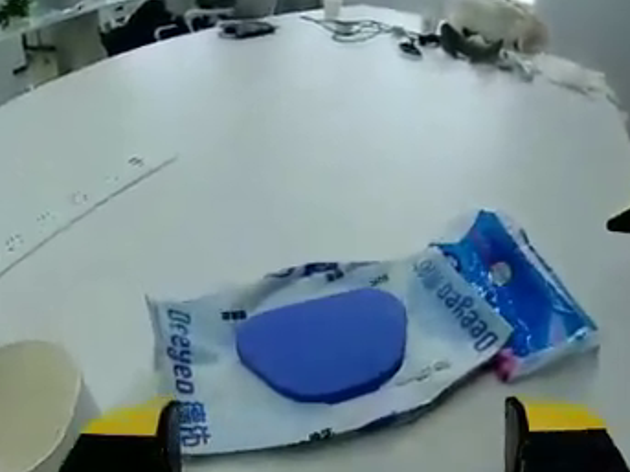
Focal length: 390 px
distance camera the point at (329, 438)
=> 19.5 cm
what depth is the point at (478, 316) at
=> 23.3 cm
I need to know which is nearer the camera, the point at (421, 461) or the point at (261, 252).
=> the point at (421, 461)
